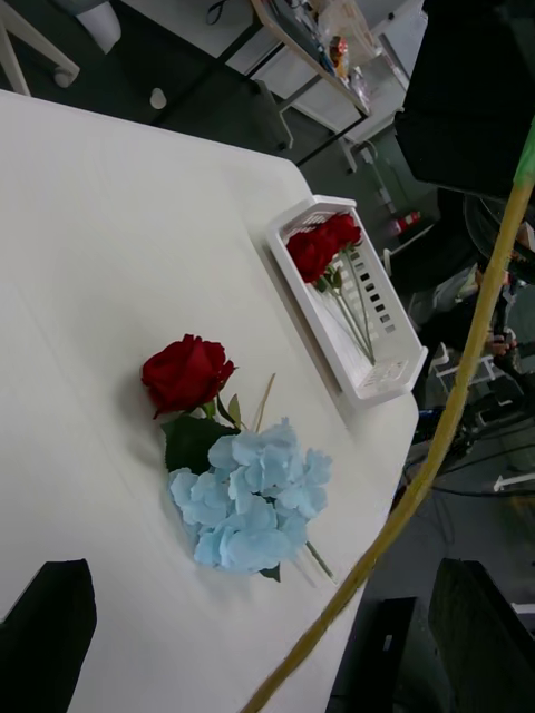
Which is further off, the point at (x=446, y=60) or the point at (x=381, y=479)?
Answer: the point at (x=381, y=479)
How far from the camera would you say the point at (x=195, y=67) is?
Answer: 2.600m
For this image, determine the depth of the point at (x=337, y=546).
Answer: 0.593m
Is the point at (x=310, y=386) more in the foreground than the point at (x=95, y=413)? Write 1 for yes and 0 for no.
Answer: 0
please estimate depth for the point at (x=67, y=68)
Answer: 1.525m
